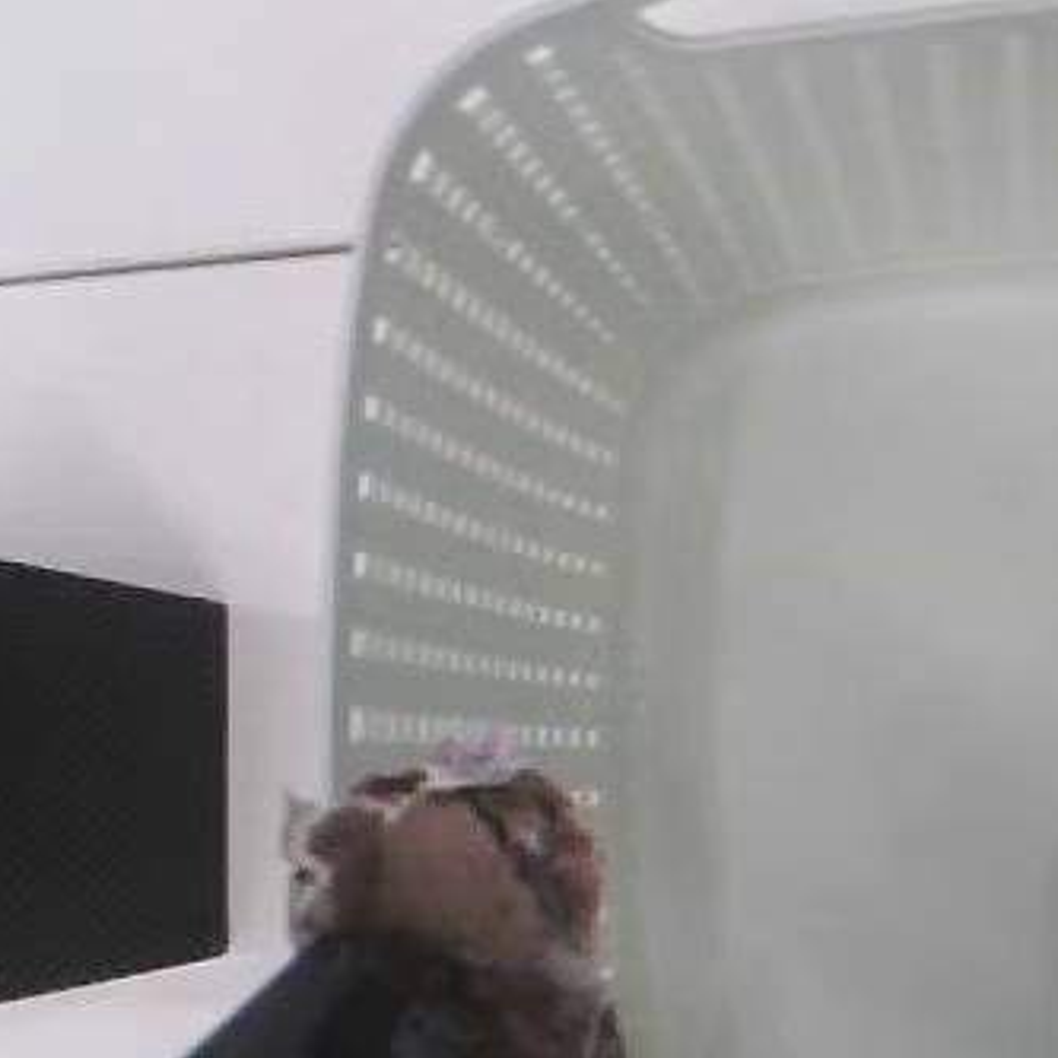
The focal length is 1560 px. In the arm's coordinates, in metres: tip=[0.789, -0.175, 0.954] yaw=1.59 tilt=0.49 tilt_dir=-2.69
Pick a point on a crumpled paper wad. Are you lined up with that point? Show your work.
Crumpled paper wad: at (500, 1040)
Spot straight below the gripper: (916, 798)
Offset right in the image ~ -0.018 m
Offset up in the image ~ -0.005 m
Image right, in the arm's axes = (cos(yaw), sin(yaw)) = (cos(1.59), sin(1.59)) = (-0.019, 1.000)
Image up, in the arm's axes = (-sin(yaw), cos(yaw)) = (-1.000, -0.019)
Move = offset right * image right + offset up * image up = -0.018 * (-0.019, 1.000) + (-0.005) * (-1.000, -0.019) = (0.005, -0.018) m
Goal = tip + move = (0.789, -0.175) + (0.005, -0.018) = (0.794, -0.193) m
Length of the move = sqrt(0.005**2 + (-0.018)**2) = 0.019 m
Lined up (within 0.02 m)? 0.019 < 0.02, so yes
